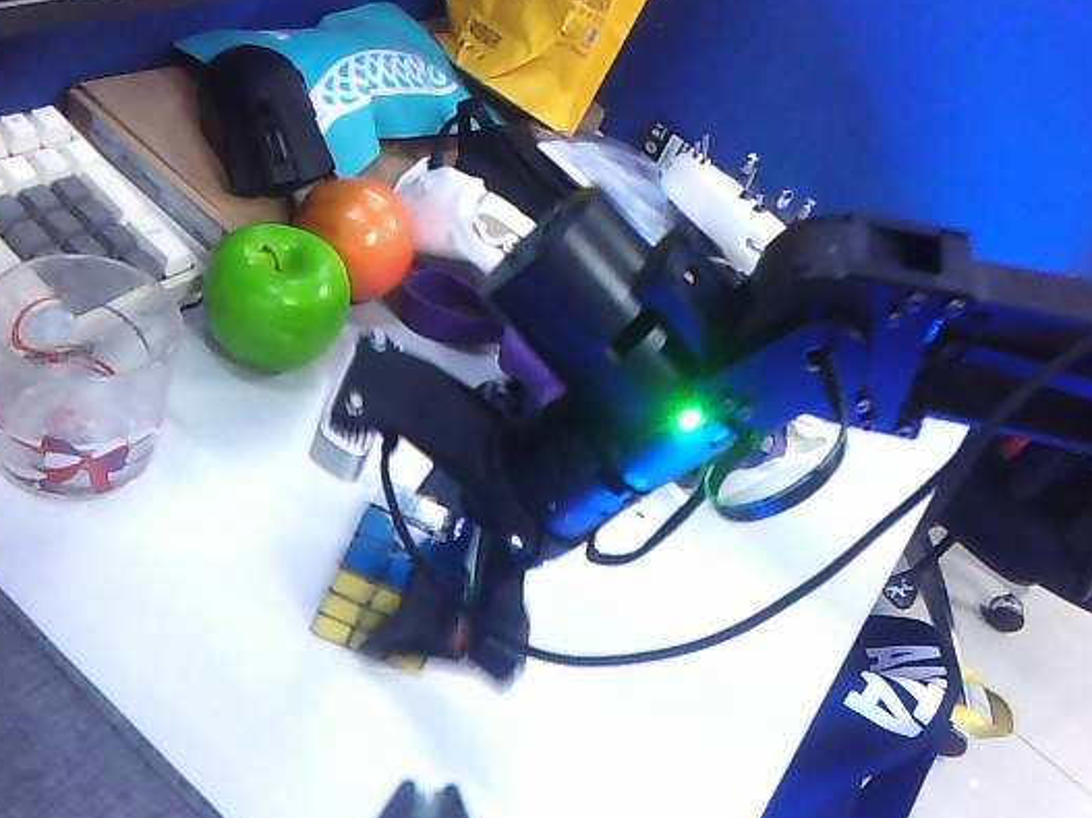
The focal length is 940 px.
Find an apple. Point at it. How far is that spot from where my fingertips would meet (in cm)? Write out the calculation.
Where the fingertips would meet: pixel (427, 797), depth ≈ 9.5 cm
Apple: pixel (274, 282), depth ≈ 50.3 cm
Ahead = object depth - fingertip depth = 50.3 - 9.5 = 40.8 cm
Right of the fingertips ≈ -12.1 cm
Down from the fingertips ≈ -11.2 cm
Total distance = √(ahead² + right² + down²) = √(40.8² + (-12.1)² + (-11.2)²) = 44.0 cm
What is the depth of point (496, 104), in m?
0.743
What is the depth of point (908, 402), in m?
0.317
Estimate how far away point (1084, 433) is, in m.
0.309
